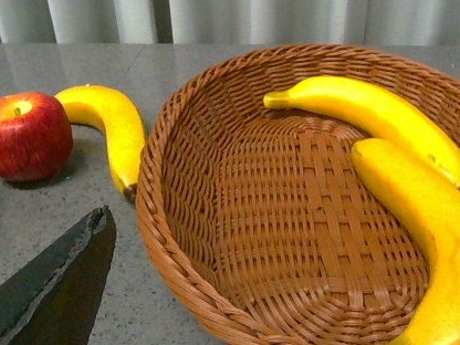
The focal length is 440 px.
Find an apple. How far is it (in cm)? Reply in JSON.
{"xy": [23, 128], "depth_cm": 33.4}
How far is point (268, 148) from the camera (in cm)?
38.1
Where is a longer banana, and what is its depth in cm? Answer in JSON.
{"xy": [359, 103], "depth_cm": 38.6}
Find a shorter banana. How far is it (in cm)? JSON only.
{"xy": [104, 108], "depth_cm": 40.1}
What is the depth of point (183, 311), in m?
0.256
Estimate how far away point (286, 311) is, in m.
0.245
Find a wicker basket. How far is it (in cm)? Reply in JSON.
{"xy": [263, 232], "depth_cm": 29.6}
